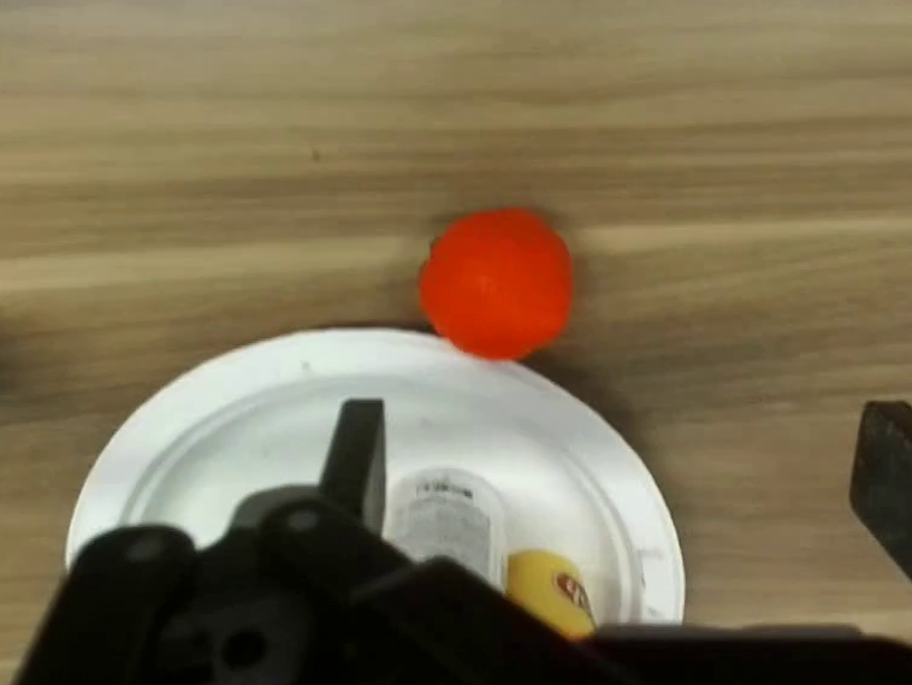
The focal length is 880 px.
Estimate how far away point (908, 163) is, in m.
0.274
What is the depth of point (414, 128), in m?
0.272
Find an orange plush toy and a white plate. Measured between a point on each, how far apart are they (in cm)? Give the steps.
Orange plush toy: pixel (497, 283), depth: about 24.4 cm
White plate: pixel (225, 425), depth: about 30.4 cm
Difference in the image plane: about 10.2 cm
Depth difference = 30.4 - 24.4 = 6.0 cm
Distance = sqrt(difference in the image plane^2 + depth difference^2) = sqrt(10.2^2 + 6.0^2) = 11.8 cm
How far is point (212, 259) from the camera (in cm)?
28.7
